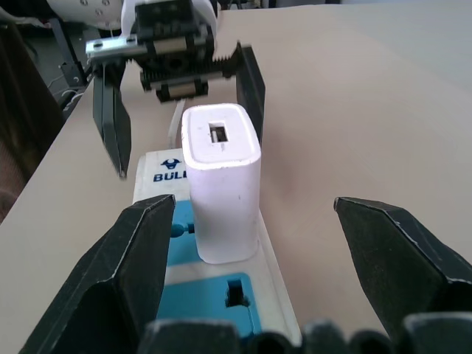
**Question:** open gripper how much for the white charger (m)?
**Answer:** Around 0.022 m.

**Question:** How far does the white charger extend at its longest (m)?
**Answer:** Around 0.059 m.

